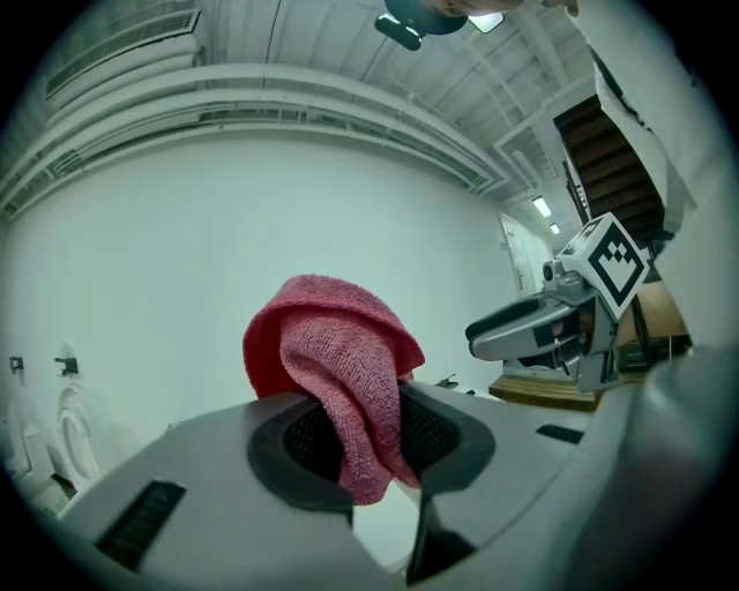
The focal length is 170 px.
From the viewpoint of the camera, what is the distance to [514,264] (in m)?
2.217

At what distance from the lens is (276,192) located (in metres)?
0.893

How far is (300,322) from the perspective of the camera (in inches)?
3.10

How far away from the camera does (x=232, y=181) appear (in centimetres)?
77.6

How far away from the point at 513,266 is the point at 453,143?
6.443 feet

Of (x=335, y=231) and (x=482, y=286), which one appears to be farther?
(x=482, y=286)

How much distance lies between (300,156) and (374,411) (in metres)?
1.461

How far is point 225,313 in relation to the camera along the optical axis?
2.338 feet

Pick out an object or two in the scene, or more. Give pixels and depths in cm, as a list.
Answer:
- pink terry cloth [334, 371]: 7.1 cm

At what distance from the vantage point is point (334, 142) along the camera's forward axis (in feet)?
3.672

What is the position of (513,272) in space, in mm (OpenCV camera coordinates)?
(2146, -348, 2170)

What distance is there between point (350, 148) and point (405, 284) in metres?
1.206

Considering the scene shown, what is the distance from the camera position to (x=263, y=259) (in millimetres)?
829

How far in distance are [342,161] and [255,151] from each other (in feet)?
2.049

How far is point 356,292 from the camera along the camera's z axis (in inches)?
3.60

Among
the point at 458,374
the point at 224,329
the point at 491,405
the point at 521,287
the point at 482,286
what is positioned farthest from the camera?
the point at 521,287

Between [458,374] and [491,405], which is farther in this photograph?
[458,374]

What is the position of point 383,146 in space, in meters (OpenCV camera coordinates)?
(0.137, -1.422, 1.349)
